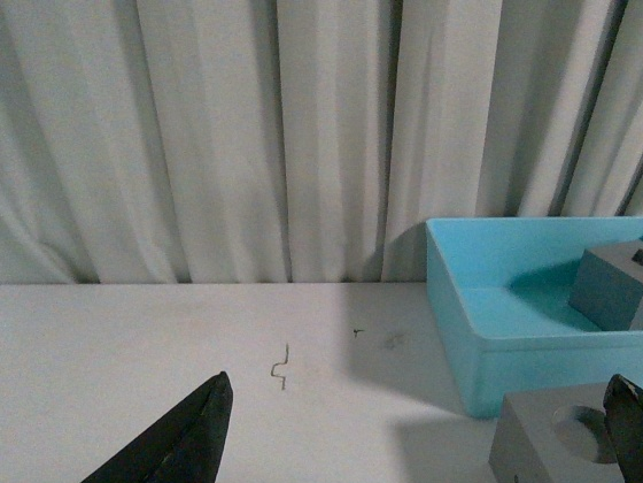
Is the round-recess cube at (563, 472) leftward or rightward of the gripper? right
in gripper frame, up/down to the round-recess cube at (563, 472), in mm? 177 millimeters down
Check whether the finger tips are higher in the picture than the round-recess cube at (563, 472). yes
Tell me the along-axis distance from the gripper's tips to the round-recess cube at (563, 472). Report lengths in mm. 111 millimeters
